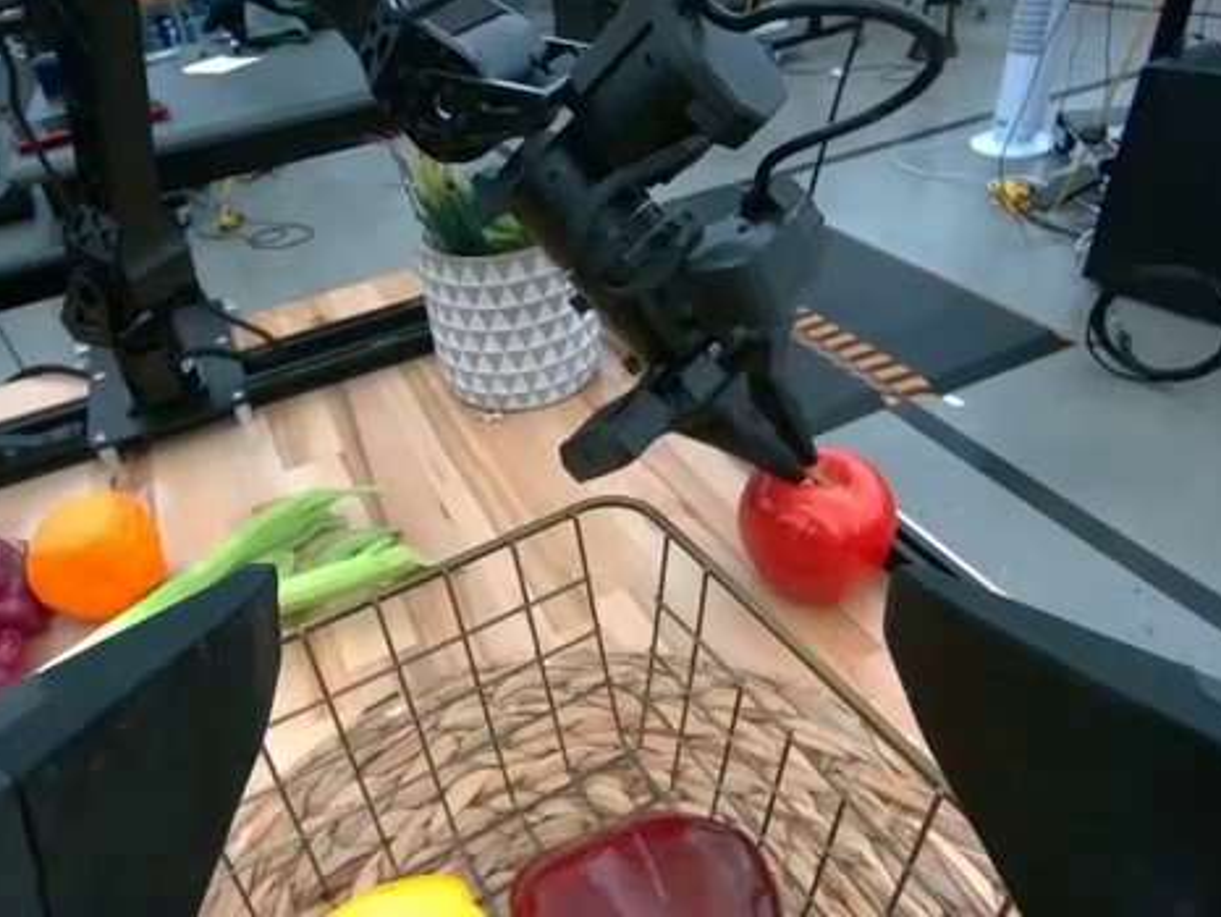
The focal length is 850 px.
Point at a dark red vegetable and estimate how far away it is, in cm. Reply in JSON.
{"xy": [666, 865], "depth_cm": 27.8}
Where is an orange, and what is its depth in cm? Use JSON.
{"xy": [95, 564], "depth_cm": 48.8}
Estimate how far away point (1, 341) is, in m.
0.89
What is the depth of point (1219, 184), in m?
1.88
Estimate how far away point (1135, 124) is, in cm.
196.5
